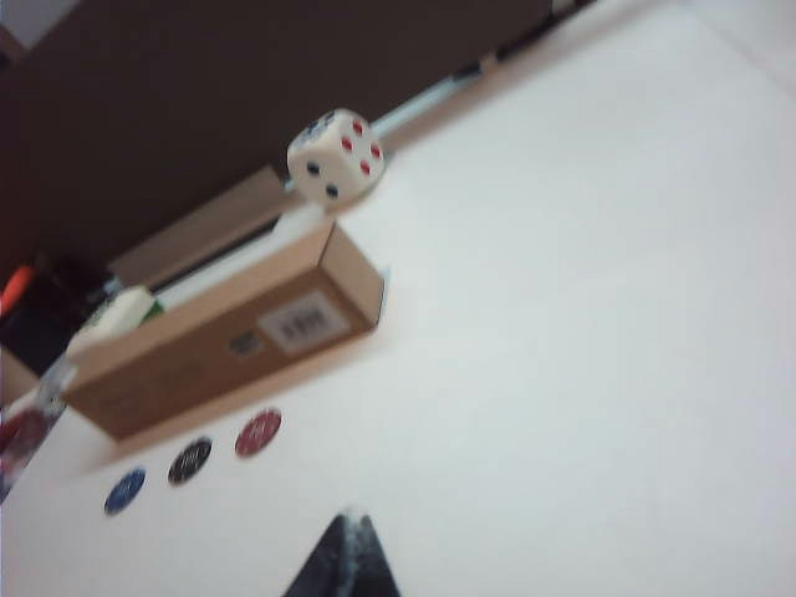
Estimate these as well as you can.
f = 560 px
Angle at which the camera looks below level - 28°
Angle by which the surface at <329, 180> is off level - 89°
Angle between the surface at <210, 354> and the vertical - 2°
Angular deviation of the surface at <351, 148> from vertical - 1°
